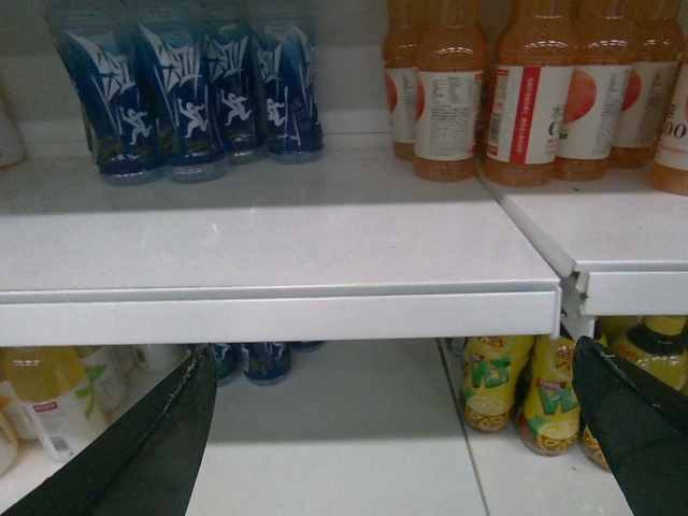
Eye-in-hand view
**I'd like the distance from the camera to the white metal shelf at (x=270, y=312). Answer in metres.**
0.277 metres

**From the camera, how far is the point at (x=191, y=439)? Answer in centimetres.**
8.5 centimetres

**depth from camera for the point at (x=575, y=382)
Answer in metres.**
0.099 metres

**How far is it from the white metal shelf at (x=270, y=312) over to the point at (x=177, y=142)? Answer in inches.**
10.1 inches

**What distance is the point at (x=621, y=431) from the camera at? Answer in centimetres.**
8.4 centimetres

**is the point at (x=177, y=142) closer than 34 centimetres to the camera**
no

